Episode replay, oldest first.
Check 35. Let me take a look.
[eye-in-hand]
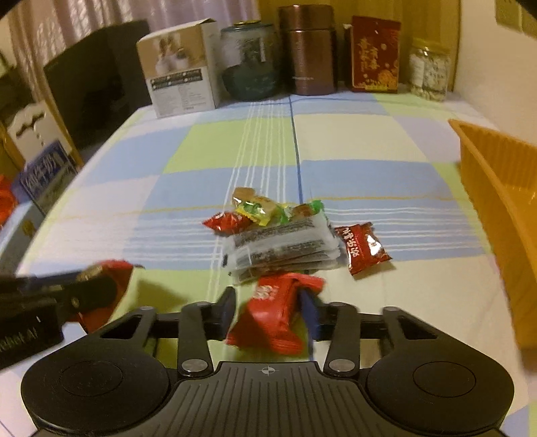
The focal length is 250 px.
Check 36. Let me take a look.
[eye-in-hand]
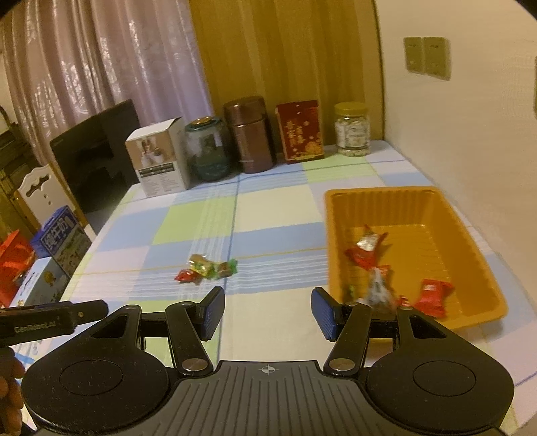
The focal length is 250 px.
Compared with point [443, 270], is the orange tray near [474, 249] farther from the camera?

no

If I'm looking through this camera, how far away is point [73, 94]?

113.7 centimeters

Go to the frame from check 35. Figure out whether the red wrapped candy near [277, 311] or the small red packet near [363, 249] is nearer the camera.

the red wrapped candy

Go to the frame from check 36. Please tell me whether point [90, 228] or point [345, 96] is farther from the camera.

point [90, 228]

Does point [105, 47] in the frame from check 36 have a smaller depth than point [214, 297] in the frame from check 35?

no

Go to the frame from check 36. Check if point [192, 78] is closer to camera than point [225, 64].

no

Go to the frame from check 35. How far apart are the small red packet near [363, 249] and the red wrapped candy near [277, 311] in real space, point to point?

8.0 centimeters

